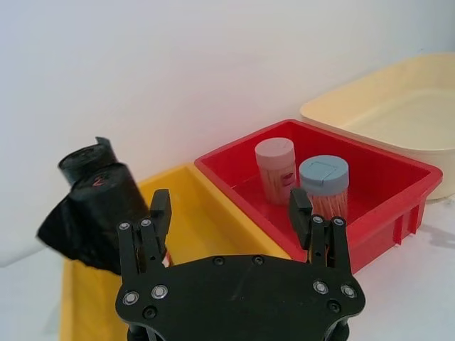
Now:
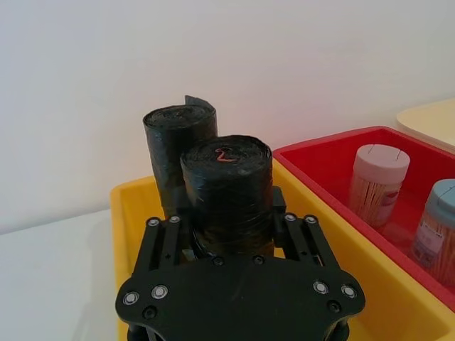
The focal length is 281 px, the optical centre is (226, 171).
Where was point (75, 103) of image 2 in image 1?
[13, 158]
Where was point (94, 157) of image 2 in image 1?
[42, 198]
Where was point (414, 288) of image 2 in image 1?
[271, 246]
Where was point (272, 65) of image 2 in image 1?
[177, 91]
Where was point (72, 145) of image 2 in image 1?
[20, 193]
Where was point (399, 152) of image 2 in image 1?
[287, 141]
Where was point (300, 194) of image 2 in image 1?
[209, 193]
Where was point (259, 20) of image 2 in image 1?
[153, 59]
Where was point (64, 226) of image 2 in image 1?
[30, 262]
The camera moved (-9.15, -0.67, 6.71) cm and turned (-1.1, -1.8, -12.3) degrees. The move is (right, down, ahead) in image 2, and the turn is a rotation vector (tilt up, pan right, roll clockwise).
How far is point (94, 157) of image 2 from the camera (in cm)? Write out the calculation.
Same point in image 1: (42, 198)
Lens distortion: small
Corrected for the turn = (42, 198) rotated by (1.1, 1.8, 12.3) degrees = (53, 154)
Shift in x = 53 - 94 = -41 px
Pixels from centre = 53 - 226 = -173 px
Depth = (focal length × move right - pixels from centre × move ahead) / shift = (281 × (-9.15) - (-173) × 6.71) / (-41) = (-2571.15 - (-1160.83)) / (-41) = -1410.32 / (-41) = 34.4 cm
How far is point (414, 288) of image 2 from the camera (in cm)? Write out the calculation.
Same point in image 1: (271, 246)
Lens distortion: small
Corrected for the turn = (271, 246) rotated by (1.1, 1.8, 12.3) degrees = (263, 249)
Shift in x = 263 - 414 = -151 px
Pixels from centre = 263 - 226 = 37 px
Depth = (focal length × move right - pixels from centre × move ahead) / shift = (281 × (-9.15) - 37 × 6.71) / (-151) = (-2571.15 - 248.27) / (-151) = -2819.42 / (-151) = 18.7 cm
